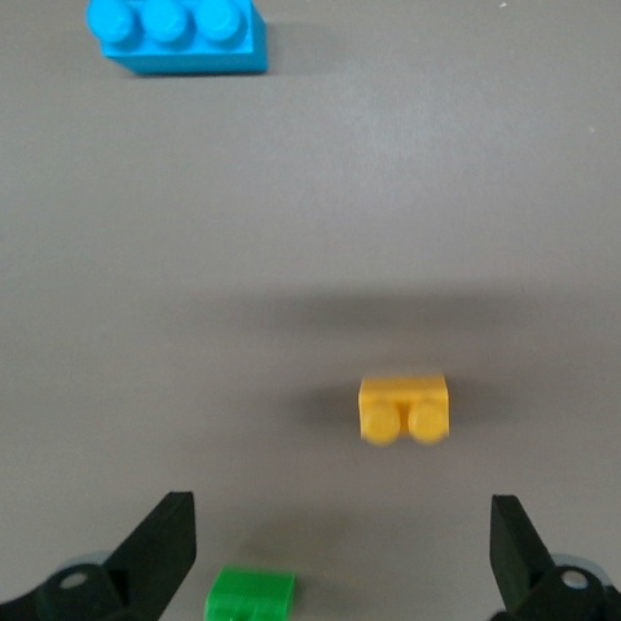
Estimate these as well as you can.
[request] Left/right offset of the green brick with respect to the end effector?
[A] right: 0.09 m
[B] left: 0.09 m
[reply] [B] left: 0.09 m
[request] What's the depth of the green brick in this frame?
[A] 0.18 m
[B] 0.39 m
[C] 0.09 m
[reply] [B] 0.39 m
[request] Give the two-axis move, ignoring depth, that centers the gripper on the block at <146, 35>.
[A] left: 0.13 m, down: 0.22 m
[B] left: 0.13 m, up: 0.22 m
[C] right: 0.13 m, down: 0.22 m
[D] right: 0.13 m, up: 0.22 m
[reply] [B] left: 0.13 m, up: 0.22 m
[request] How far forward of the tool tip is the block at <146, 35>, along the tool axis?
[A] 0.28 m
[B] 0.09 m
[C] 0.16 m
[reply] [C] 0.16 m
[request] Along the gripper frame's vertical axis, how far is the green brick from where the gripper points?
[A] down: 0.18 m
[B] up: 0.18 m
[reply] [A] down: 0.18 m
